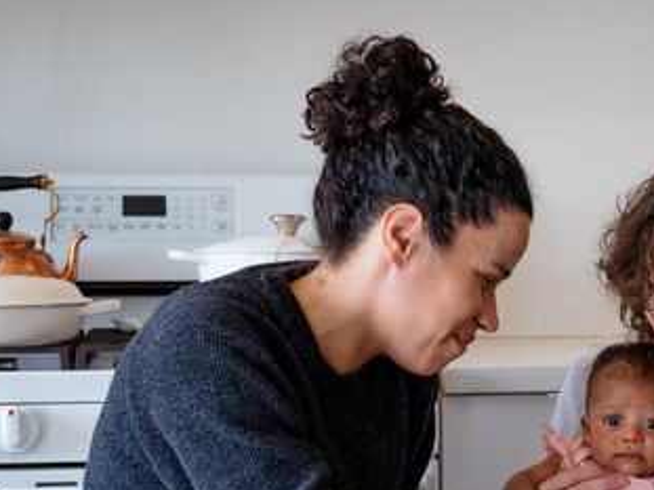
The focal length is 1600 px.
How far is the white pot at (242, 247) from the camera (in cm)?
264.6
